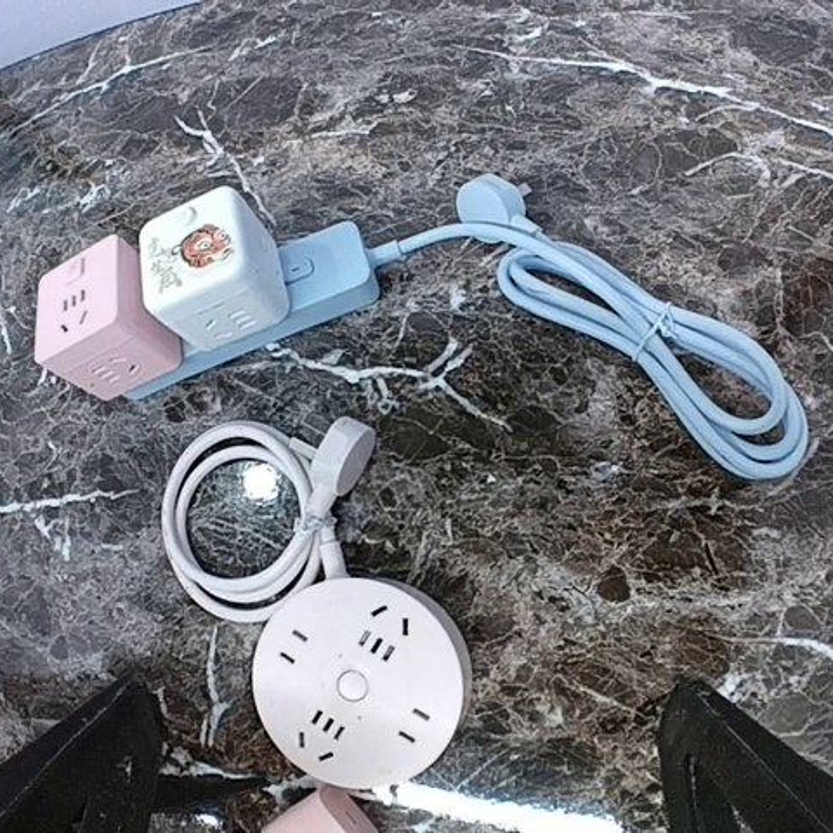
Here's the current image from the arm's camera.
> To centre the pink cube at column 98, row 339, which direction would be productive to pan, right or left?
left
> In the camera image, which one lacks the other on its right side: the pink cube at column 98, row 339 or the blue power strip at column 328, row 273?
the blue power strip
